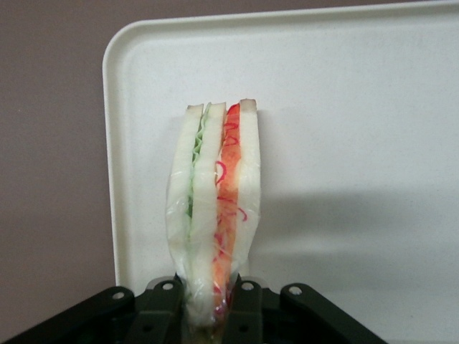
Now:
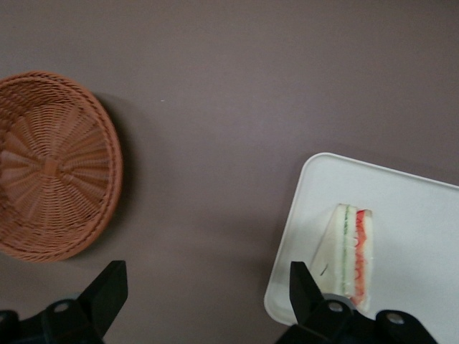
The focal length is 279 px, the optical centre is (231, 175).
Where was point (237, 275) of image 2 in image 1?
[72, 304]
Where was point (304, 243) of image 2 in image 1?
[159, 209]
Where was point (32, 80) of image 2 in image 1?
out of view
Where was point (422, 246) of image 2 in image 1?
[365, 143]
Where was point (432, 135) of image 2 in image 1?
out of view
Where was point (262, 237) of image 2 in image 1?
[88, 223]
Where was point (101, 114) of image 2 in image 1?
out of view
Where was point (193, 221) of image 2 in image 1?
out of view
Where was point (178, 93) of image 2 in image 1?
out of view
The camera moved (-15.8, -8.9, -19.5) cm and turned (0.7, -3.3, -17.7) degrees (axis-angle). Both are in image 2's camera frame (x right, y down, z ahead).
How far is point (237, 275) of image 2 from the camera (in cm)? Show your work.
In image 1: (72, 304)
Lens distortion: small
Without the rotation = (72, 304) rotated by (-0.7, 3.3, 17.7) degrees = (61, 253)
Disparity in x = 61 - 237 = -176 px
Pixels from centre = 61 - 231 = -170 px
Depth = (focal length × move right - pixels from centre × move ahead) / disparity = (279 × (-15.8) - (-170) × (-19.5)) / (-176) = (-4408.2 - 3315) / (-176) = -7723.2 / (-176) = 43.9 cm
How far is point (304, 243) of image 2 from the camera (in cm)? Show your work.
In image 1: (159, 209)
Lens distortion: small
Without the rotation = (159, 209) rotated by (-0.7, 3.3, 17.7) degrees = (168, 191)
Disparity in x = 168 - 304 = -136 px
Pixels from centre = 168 - 231 = -63 px
Depth = (focal length × move right - pixels from centre × move ahead) / disparity = (279 × (-15.8) - (-63) × (-19.5)) / (-136) = (-4408.2 - 1228.5) / (-136) = -5636.7 / (-136) = 41.4 cm
